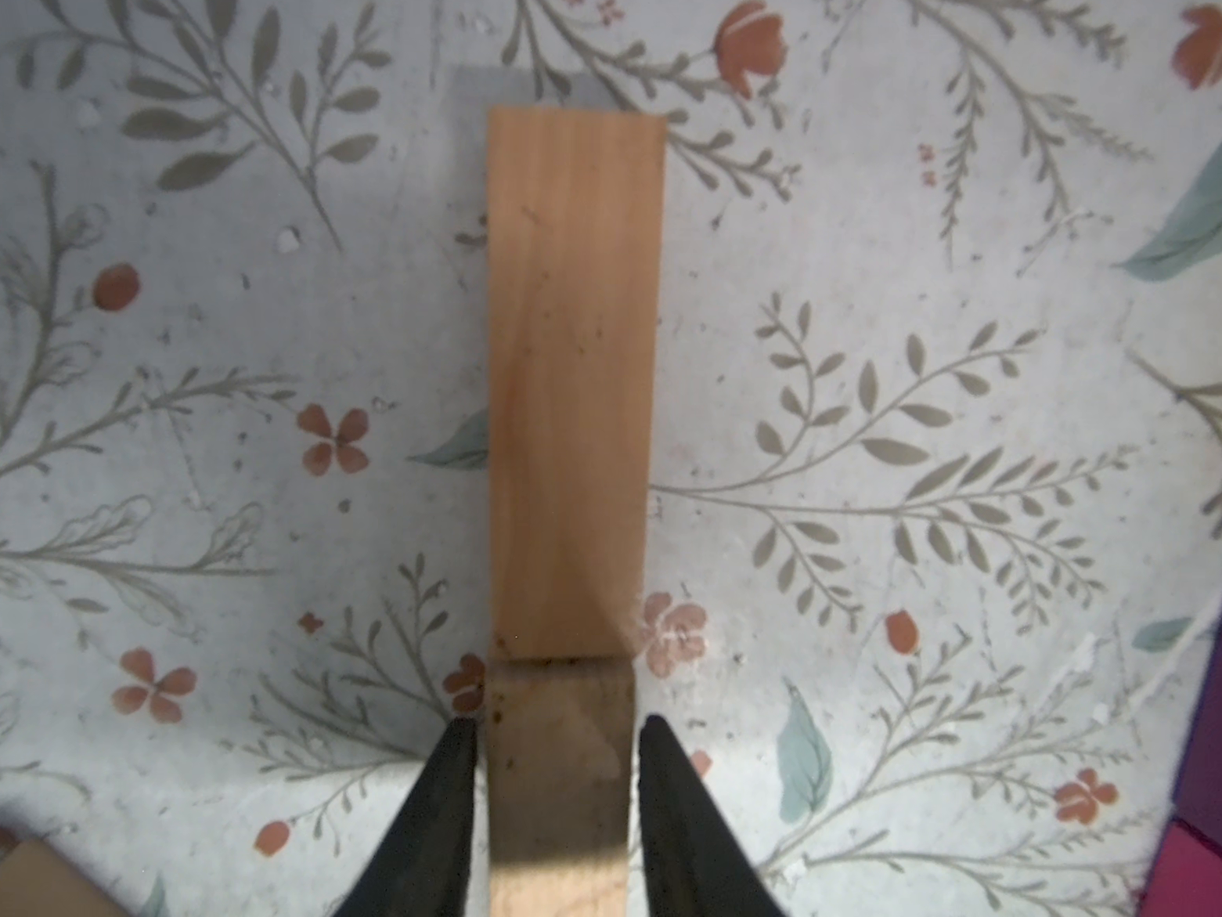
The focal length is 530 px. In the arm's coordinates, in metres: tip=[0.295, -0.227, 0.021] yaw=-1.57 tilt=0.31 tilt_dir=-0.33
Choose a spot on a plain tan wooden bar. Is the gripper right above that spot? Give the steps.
Plain tan wooden bar: pixel (559, 798)
Going straight down, the gripper lands at: (553, 742)
Error right in the image ≈ -0.001 m
Error up in the image ≈ -0.001 m
Image right, in the arm's axes = (cos(yaw), sin(yaw)) = (cos(-1.57), sin(-1.57)) = (0.001, -1.000)
Image up, in the arm's axes = (-sin(yaw), cos(yaw)) = (1.000, 0.001)
Move = error right × image right + error up × image up = -0.001 × (0.001, -1.000) + (-0.001) × (1.000, 0.001) = (-0.001, 0.001) m
Target = tip + move = (0.295, -0.227) + (-0.001, 0.001) = (0.294, -0.226) m
Distance to move = √((-0.001)² + 0.001²) = 0.001 m
Lined up (within 0.02 m)? 0.001 < 0.02, so yes
